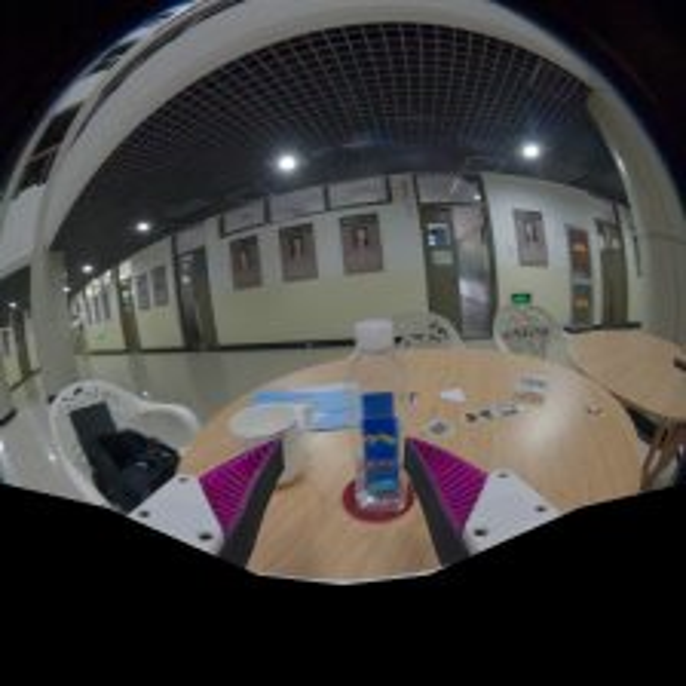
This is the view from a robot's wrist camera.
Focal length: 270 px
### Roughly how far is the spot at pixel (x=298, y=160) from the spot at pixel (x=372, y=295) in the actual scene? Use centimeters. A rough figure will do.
204 centimeters.

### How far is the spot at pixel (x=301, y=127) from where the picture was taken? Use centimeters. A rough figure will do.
170 centimeters.

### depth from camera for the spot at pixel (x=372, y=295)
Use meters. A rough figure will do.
3.67 meters.

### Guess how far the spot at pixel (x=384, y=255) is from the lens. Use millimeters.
3487 millimeters.

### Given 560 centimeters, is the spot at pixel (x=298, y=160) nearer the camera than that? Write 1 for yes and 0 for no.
1

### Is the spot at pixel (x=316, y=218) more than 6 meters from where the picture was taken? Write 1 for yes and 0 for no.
0

